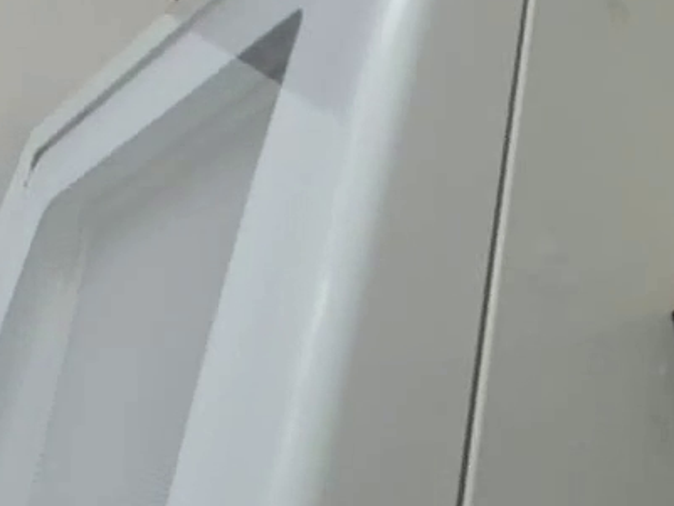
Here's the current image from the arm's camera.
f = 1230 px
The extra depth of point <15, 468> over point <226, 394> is 0.167m.
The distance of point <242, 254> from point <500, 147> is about 0.059m.
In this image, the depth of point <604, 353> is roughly 0.264m.
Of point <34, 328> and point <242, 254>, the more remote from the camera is point <34, 328>.
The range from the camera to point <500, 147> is 0.264m.
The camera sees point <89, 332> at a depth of 0.423m.
